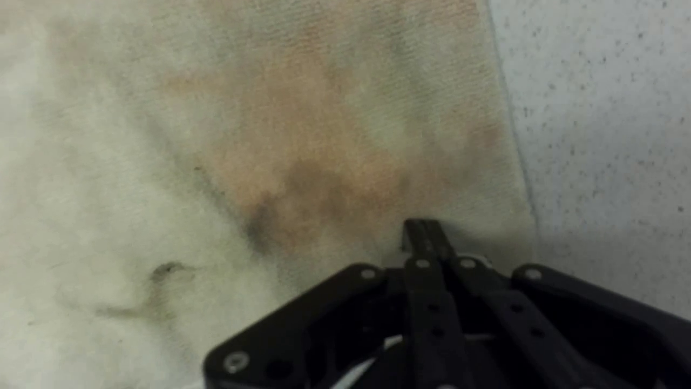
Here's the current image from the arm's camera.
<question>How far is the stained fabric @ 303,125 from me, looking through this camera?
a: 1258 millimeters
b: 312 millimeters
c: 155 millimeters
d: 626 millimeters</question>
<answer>c</answer>
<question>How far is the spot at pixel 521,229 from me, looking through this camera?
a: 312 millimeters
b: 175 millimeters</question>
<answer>b</answer>
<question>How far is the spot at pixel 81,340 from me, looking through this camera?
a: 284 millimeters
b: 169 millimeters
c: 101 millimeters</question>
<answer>b</answer>
